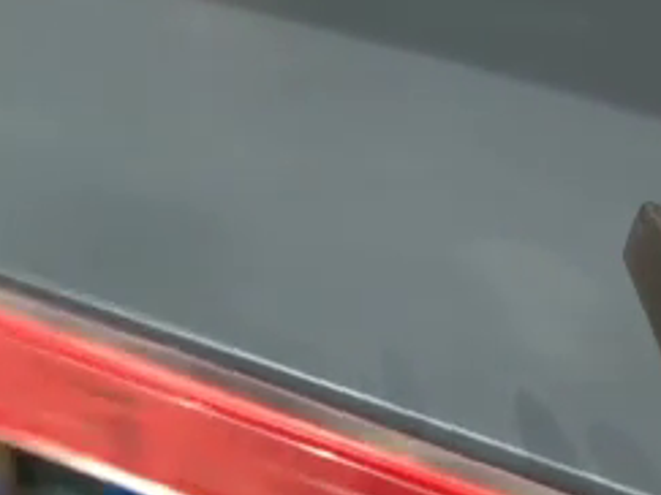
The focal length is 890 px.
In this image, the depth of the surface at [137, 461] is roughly 28.0 cm.
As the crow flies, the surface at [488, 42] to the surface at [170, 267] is 16.9 cm.
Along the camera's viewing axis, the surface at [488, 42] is 36.2 cm out.
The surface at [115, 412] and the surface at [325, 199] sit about 9.7 cm from each other.
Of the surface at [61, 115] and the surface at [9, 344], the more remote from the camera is the surface at [61, 115].
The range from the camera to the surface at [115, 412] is 26.9 cm.
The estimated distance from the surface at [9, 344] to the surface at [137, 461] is 5.6 cm.
